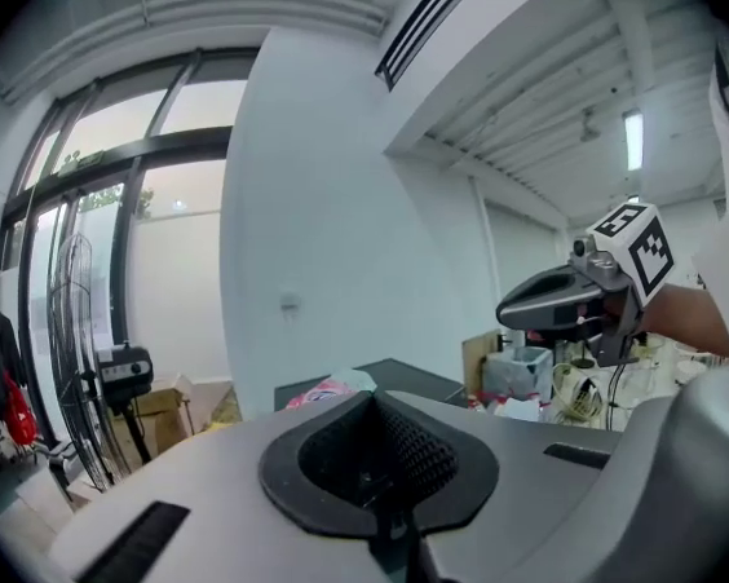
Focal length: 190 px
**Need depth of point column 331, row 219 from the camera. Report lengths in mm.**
1210 mm.

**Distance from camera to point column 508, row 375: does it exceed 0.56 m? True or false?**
True.

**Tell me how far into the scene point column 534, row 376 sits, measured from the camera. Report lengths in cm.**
113.6 cm.

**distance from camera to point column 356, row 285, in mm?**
1237 mm.

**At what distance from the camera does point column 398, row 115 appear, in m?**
1.183 m.

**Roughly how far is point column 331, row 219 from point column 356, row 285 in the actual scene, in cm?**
45.6 cm.

